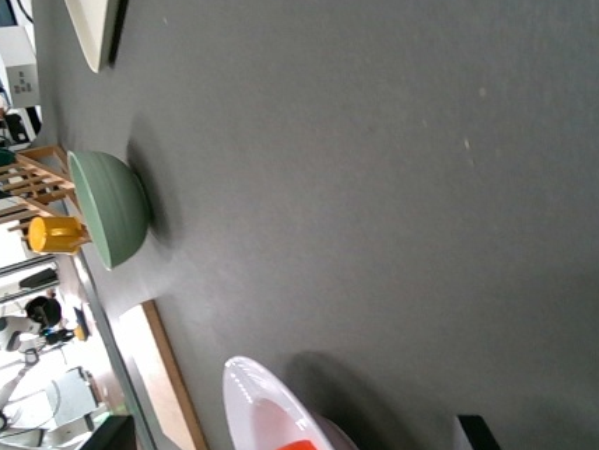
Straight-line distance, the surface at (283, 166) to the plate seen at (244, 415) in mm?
198 mm
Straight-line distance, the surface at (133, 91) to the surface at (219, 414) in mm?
358 mm
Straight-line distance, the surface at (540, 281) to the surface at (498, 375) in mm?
46 mm
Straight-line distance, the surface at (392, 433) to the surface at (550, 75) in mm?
197 mm
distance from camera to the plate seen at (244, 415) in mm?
I'd estimate 387 mm.
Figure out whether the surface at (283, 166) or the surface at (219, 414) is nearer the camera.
The surface at (283, 166) is closest.
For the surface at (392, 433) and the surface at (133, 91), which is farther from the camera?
Farther: the surface at (133, 91)
